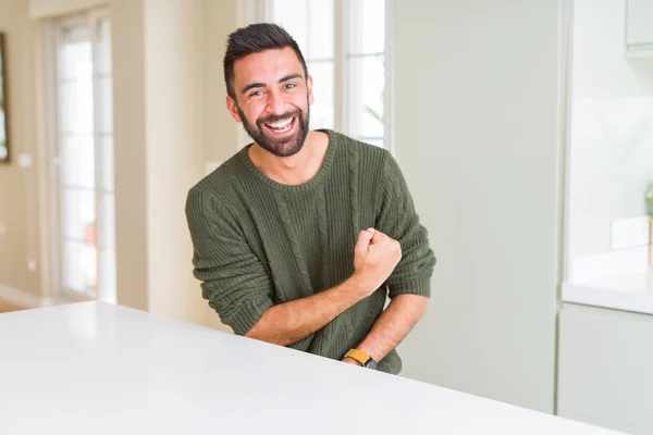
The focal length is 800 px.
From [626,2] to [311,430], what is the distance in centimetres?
216

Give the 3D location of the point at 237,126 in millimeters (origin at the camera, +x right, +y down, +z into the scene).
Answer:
(-487, -499, 4414)

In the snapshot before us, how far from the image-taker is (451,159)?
2.95 m

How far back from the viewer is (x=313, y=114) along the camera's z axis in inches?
160

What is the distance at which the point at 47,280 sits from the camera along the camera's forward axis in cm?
609

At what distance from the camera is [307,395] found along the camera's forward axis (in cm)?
121

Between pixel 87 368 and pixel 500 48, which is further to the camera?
pixel 500 48

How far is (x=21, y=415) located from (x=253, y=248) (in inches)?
31.7

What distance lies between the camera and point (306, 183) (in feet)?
6.20

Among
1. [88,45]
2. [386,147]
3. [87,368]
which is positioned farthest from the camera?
[88,45]

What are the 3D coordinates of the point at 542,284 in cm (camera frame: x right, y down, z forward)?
(72, 22, 269)

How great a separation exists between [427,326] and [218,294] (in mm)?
1386

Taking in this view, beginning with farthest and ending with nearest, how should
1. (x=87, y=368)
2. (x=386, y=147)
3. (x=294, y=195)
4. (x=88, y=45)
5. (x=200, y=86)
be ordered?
(x=88, y=45) → (x=200, y=86) → (x=386, y=147) → (x=294, y=195) → (x=87, y=368)

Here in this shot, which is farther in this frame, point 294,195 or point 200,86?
point 200,86

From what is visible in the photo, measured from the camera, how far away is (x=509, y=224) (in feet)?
9.08

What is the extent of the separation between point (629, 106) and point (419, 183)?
792 mm

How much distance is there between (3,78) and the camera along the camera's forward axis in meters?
6.22

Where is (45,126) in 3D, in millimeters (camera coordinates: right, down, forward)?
(-2092, -676, 5977)

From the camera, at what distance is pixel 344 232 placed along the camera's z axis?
189cm

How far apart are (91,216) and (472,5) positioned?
3.73 metres

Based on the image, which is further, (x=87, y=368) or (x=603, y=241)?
(x=603, y=241)

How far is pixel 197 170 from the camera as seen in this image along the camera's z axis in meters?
4.75

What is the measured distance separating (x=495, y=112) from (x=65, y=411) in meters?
1.99
